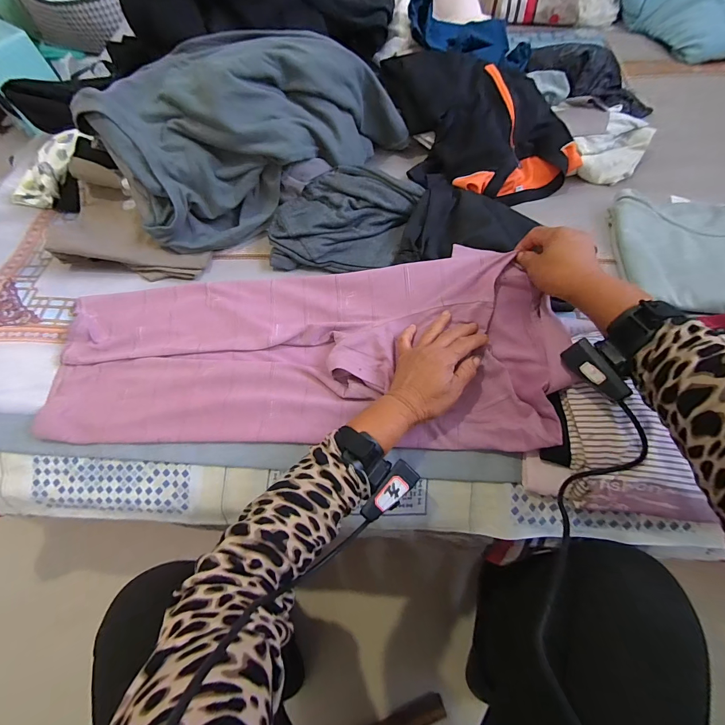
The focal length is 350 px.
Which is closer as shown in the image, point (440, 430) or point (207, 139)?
point (440, 430)

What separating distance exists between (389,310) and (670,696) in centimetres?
50.7

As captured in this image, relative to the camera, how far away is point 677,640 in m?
0.349

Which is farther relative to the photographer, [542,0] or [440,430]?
[542,0]

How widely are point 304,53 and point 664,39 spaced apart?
2.809 feet

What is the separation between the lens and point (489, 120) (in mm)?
607

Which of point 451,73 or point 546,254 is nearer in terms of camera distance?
point 546,254

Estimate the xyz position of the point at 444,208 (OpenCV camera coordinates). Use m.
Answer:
(0.129, -0.243, 0.555)

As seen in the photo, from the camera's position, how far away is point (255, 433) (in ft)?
1.479

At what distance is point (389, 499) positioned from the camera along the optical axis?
1.193 feet

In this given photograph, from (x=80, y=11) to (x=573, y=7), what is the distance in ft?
5.816

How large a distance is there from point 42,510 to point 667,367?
749 mm

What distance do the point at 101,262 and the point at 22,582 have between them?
1314 mm

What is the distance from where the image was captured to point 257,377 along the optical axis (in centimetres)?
47.6

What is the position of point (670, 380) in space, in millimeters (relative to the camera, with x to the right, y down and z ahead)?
(256, 15, 292)

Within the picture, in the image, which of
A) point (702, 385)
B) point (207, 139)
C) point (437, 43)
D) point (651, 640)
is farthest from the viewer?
point (437, 43)

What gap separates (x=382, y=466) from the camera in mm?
376

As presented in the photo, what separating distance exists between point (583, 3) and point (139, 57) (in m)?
1.007

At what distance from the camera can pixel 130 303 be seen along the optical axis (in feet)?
1.776

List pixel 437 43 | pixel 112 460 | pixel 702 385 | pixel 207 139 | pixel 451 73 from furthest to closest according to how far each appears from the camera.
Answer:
1. pixel 437 43
2. pixel 451 73
3. pixel 207 139
4. pixel 112 460
5. pixel 702 385

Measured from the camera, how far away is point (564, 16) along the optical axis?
2.827 ft

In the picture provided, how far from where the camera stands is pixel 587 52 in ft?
2.121

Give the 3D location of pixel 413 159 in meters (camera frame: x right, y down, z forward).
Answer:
(0.101, -0.403, 0.698)
